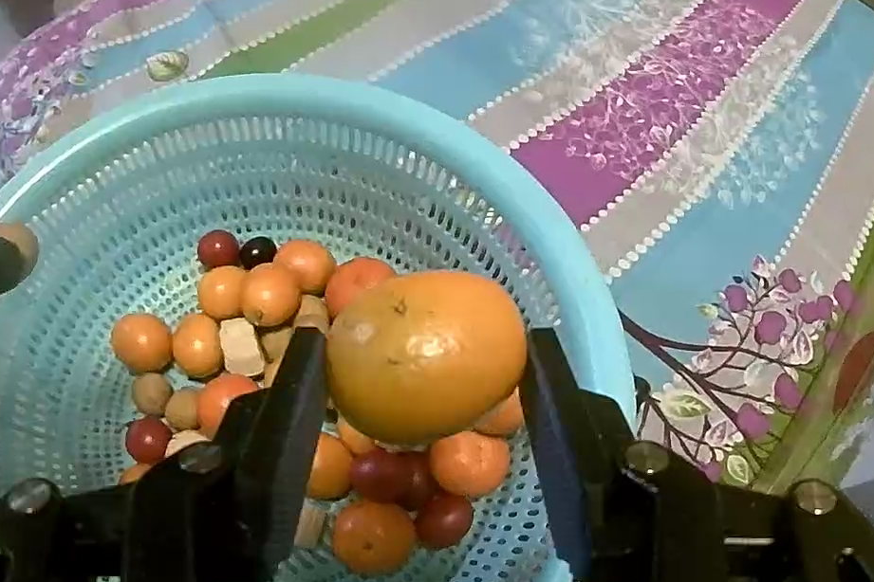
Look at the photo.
**Question:** Suppose the robot wants the light blue perforated basket @ (46, 213) to leave its view as fast as possible. Should it rotate the camera left or right?
**Answer:** Right.

**Question:** Measuring x from the photo's centre, increasing to the right, is the light blue perforated basket @ (46, 213)'s horizontal error negative or positive?
**Answer:** Negative.

